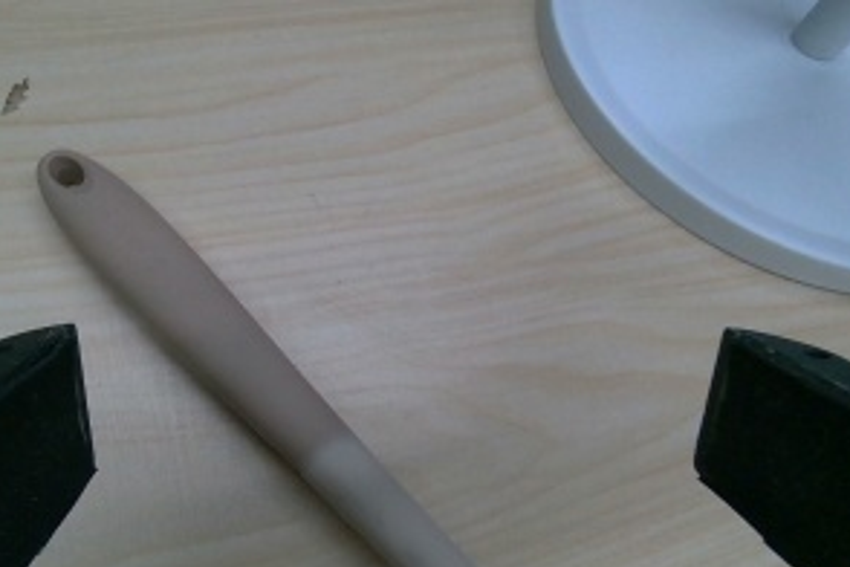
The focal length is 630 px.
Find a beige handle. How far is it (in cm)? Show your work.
Location: (229, 360)
Endpoints: (280, 457), (332, 411)
Size in the image = sqrt((332 - 280)^2 + (457 - 411)^2) = 69 px
Real size: about 1.7 cm
Depth = focal length * real size / size in the image = 630 * 1.7 / 69 = 15.5 cm
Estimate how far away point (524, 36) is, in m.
0.24
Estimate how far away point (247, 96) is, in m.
0.21
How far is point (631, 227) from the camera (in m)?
0.21
